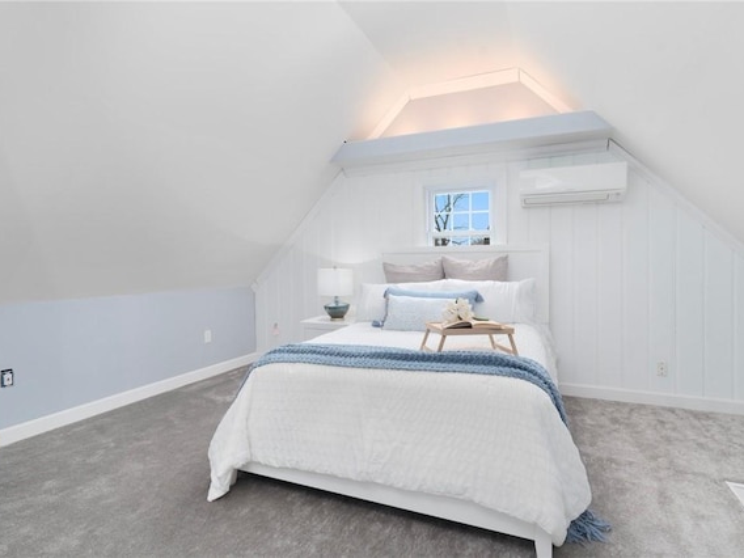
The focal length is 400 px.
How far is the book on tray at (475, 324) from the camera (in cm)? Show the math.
Edge pixels: (442, 324), (501, 323)
Actual size ≈ 29.8 cm
Apparent size = √((501 − 442)² + (324 − 323)²) = 59 px
Depth = focal length × actual size ÷ apparent size = 400 × 29.8 ÷ 59 = 202.0 cm
